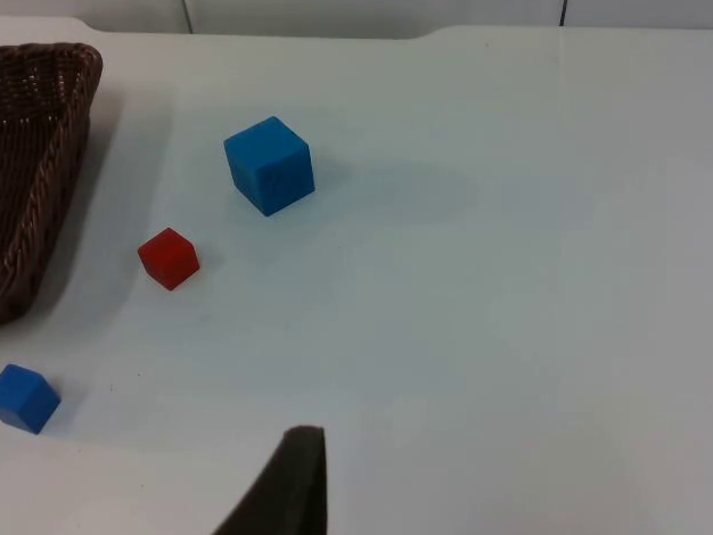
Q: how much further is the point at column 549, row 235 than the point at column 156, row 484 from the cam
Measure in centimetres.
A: Around 11.6cm.
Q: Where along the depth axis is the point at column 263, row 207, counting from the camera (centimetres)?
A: Around 55.2cm.
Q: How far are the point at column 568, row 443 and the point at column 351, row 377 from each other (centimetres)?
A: Around 14.0cm.
